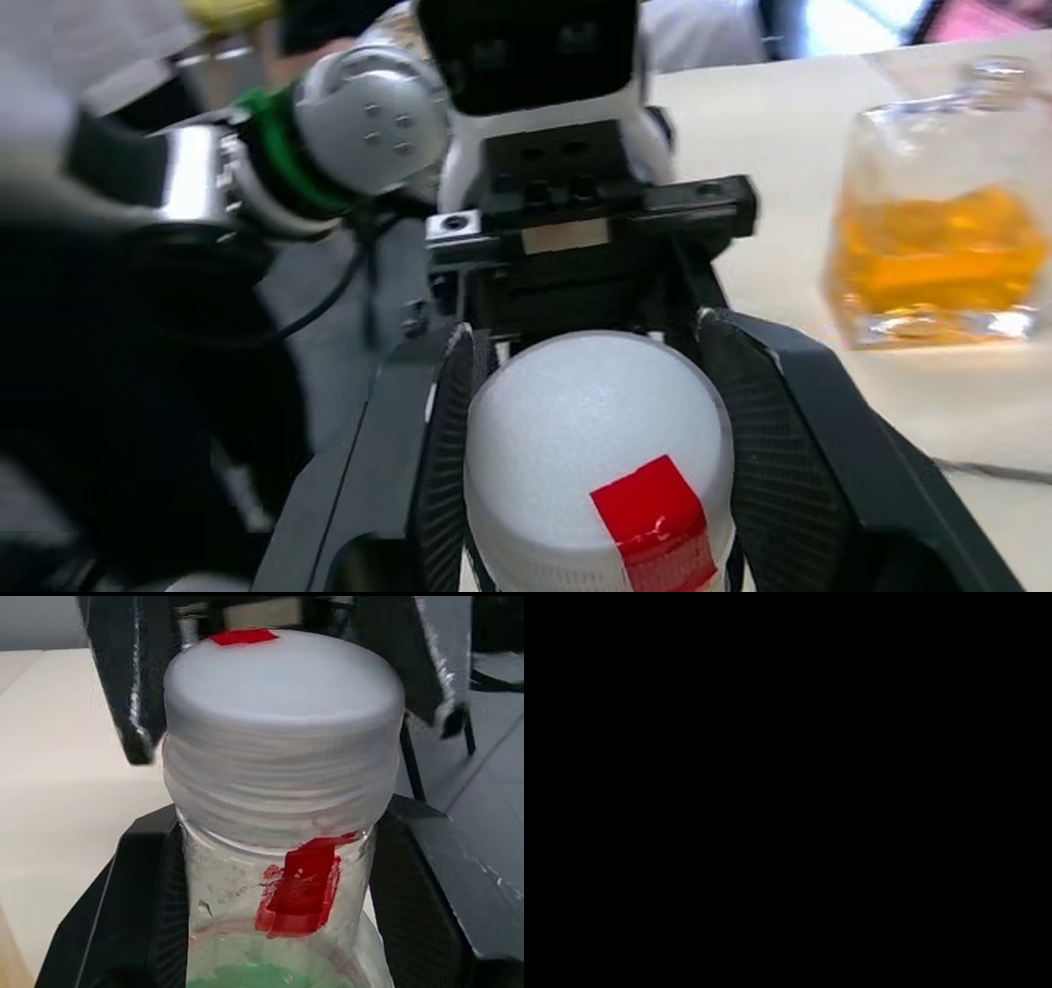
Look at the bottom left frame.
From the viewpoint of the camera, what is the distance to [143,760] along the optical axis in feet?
0.23

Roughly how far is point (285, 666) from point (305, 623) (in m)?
0.06

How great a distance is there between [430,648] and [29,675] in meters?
0.63

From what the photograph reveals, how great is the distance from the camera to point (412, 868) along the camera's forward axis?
2.70 inches

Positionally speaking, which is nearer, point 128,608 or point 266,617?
point 128,608

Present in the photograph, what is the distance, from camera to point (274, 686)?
0.227 feet

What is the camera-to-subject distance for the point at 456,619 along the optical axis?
2.73 inches

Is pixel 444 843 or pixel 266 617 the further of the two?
pixel 266 617

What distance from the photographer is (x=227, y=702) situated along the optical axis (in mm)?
65

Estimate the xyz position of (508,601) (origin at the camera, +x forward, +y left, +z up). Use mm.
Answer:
(250, -124, 96)

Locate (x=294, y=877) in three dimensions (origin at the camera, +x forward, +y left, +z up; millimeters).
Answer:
(75, -5, -13)

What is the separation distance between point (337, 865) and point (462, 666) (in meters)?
0.03

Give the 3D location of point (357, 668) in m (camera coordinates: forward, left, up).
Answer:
(0.074, -0.014, 0.019)

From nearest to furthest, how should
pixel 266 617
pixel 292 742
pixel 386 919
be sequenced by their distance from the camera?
pixel 292 742
pixel 386 919
pixel 266 617

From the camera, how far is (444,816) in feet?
0.24

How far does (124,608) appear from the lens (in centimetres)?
7.5

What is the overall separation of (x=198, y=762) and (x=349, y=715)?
0.071 ft

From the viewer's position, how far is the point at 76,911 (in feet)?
0.21

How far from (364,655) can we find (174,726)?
0.105ft

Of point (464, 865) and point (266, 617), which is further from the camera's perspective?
point (266, 617)

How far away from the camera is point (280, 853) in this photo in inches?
2.86

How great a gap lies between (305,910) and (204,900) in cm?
1.7

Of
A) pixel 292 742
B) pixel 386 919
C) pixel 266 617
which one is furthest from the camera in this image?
pixel 266 617
